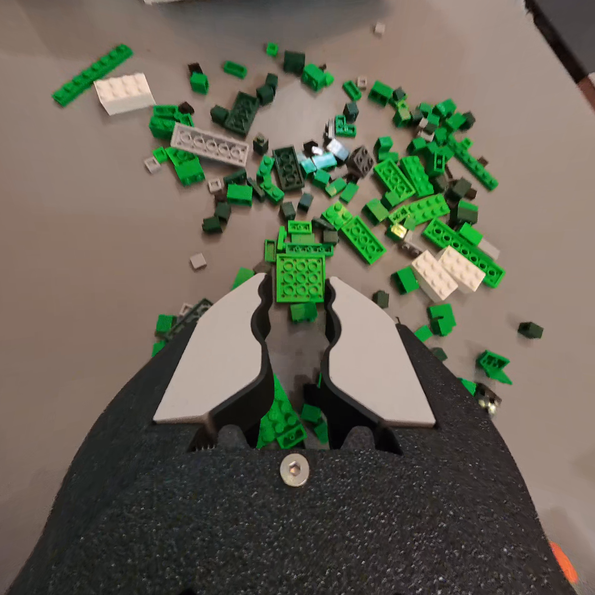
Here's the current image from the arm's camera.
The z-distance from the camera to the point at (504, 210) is 19.6 cm.
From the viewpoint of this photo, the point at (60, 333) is 14.3 cm away.
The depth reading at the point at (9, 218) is 15.1 cm.
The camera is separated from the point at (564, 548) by 15.2 cm.
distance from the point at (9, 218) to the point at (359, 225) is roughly 21.9 cm
